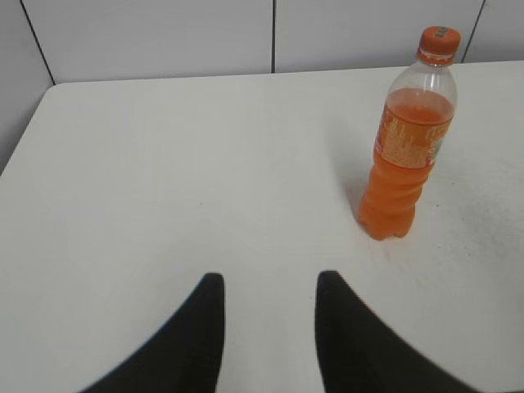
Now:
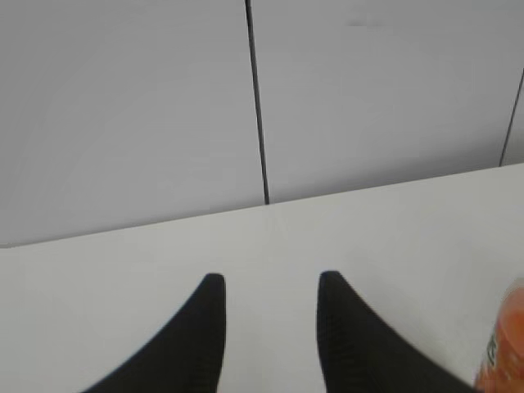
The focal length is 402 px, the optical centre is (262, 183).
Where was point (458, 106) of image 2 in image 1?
[434, 4]
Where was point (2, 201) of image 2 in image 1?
[79, 45]
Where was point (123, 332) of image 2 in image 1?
[173, 135]
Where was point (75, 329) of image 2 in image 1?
[141, 132]
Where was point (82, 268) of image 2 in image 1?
[139, 99]
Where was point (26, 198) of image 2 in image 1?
[96, 45]
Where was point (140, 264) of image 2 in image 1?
[181, 101]
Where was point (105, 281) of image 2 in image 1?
[157, 108]
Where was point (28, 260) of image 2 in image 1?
[98, 92]
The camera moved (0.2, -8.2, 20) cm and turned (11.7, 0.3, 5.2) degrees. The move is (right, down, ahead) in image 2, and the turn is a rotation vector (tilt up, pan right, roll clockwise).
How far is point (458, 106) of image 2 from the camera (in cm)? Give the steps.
Same point in image 1: (434, 4)
Lens distortion: small
With the camera's turn undone = (434, 4) rotated by (-11.7, -0.3, -5.2) degrees = (408, 82)
Shift in x = 408 - 458 = -50 px
Pixels from centre = 408 - 262 = 146 px
Depth = (focal length * move right - pixels from centre * move ahead) / shift = (402 * 0.2 - 146 * 20) / (-50) = (80.4 - 2920) / (-50) = -2839.6 / (-50) = 56.8 cm
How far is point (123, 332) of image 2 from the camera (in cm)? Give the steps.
Same point in image 1: (173, 135)
Lens distortion: small
With the camera's turn undone = (173, 135) rotated by (-11.7, -0.3, -5.2) degrees = (171, 226)
Shift in y = 226 - 332 = -106 px
Pixels from centre = 226 - 183 = 43 px
Depth = (focal length * move down - pixels from centre * move ahead) / shift = (402 * (-8.2) - 43 * 20) / (-106) = (-3296.4 - 860) / (-106) = -4156.4 / (-106) = 39.2 cm
